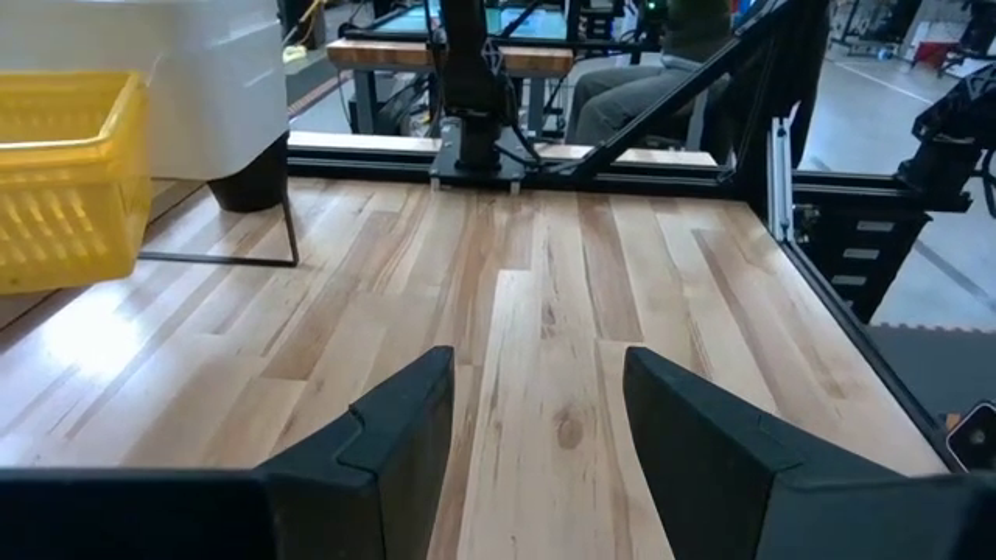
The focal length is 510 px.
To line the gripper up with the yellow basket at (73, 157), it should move 18.7 centimetres to the left and 3.5 centimetres up.
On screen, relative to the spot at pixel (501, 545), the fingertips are higher.
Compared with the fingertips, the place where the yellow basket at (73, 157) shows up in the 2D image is higher.
